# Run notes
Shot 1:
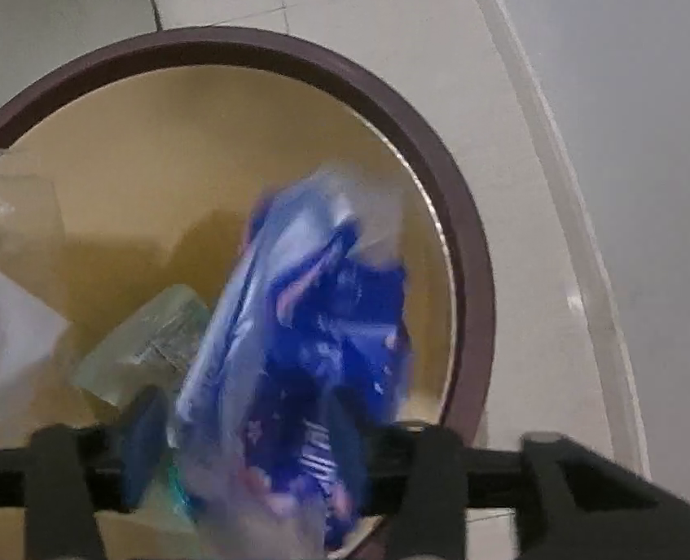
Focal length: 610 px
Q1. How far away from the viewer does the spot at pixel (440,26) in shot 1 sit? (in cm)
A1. 86.5

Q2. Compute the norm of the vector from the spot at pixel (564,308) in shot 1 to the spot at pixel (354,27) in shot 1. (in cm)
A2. 52.5

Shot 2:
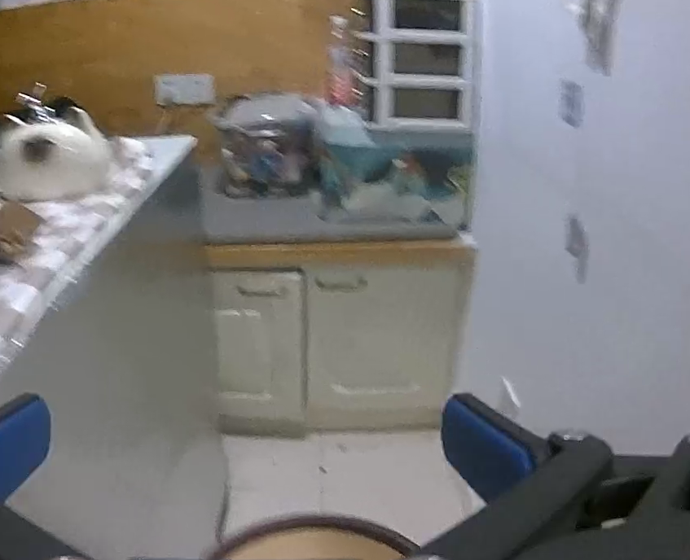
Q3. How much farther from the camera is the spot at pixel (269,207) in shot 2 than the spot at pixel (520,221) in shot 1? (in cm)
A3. 63.0

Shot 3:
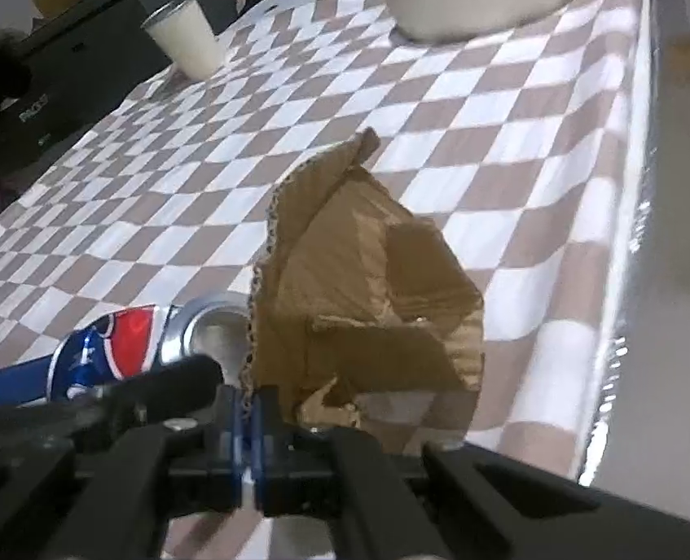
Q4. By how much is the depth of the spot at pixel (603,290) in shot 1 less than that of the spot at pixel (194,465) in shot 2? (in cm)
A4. 33.5

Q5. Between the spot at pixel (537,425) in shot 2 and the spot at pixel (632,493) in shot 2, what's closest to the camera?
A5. spot at pixel (632,493) in shot 2

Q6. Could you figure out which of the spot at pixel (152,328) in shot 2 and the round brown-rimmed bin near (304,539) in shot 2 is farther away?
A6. spot at pixel (152,328) in shot 2

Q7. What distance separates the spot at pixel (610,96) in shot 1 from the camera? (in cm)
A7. 52.8

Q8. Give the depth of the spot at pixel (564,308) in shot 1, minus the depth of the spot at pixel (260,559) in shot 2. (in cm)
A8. 14.2

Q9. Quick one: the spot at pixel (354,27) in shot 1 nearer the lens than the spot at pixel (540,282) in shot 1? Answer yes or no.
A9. no

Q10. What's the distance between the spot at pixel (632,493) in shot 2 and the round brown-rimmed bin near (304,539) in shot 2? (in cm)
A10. 54.6

